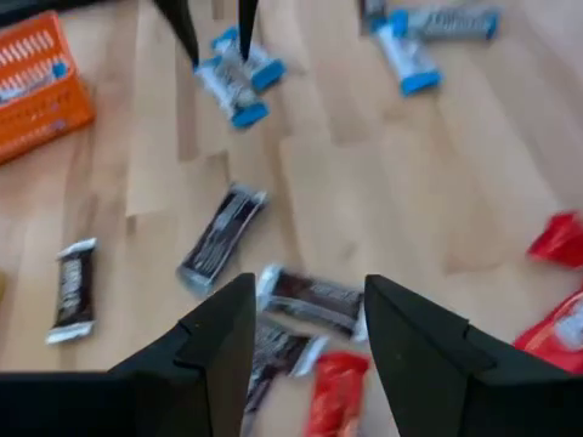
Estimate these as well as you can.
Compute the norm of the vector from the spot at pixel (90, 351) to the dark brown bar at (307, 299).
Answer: Best guess: 151 mm.
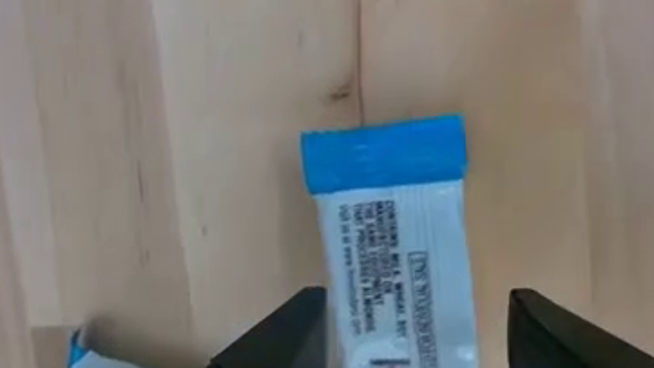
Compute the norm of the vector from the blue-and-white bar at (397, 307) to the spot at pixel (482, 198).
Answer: Best guess: 29 mm.
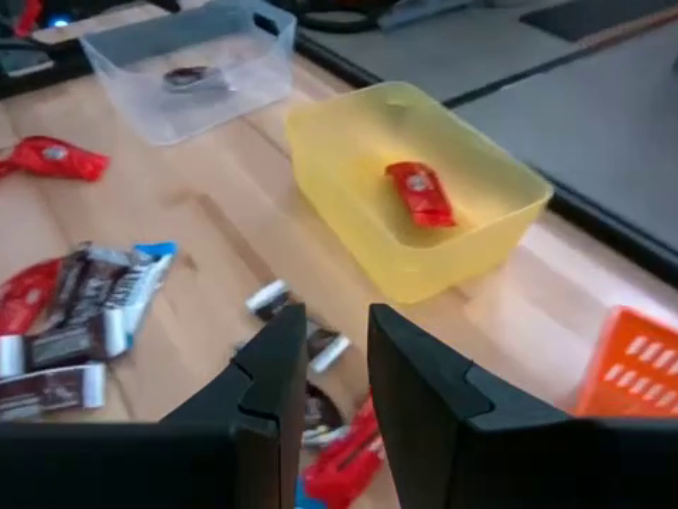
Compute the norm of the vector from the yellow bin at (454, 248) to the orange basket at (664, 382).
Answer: Best guess: 136 mm.
